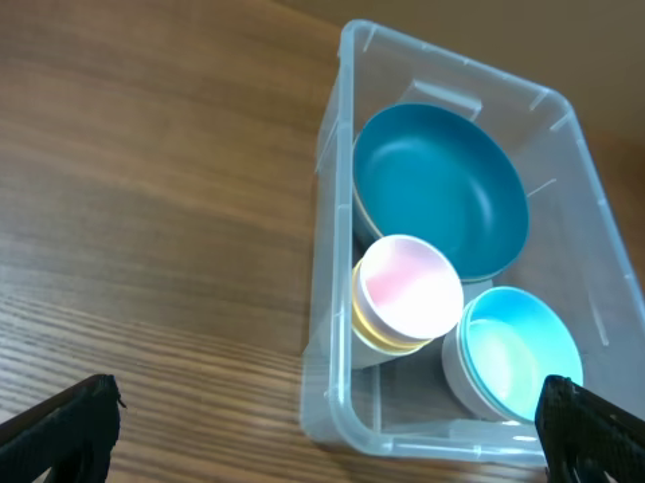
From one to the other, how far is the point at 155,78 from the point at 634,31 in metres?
0.651

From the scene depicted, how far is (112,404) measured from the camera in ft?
0.306

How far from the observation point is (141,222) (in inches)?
15.51

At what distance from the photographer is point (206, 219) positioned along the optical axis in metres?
0.415

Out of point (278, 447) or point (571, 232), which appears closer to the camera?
point (278, 447)

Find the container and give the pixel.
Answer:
(333, 176)

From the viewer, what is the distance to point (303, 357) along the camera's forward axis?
0.379 meters

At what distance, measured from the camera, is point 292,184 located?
1.542 feet

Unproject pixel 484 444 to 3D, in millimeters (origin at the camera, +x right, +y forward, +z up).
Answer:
(97, 256, -122)

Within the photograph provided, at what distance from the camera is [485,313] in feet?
1.363

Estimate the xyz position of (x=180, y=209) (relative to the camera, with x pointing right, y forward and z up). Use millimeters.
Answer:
(-132, 412, 30)

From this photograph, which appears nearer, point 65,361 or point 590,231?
point 65,361

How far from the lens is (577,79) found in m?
0.680

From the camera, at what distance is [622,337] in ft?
1.196

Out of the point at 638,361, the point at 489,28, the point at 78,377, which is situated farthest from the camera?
the point at 489,28

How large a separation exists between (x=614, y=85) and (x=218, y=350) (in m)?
0.722

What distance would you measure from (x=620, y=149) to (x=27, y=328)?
0.872m

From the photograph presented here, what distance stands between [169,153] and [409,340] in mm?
304
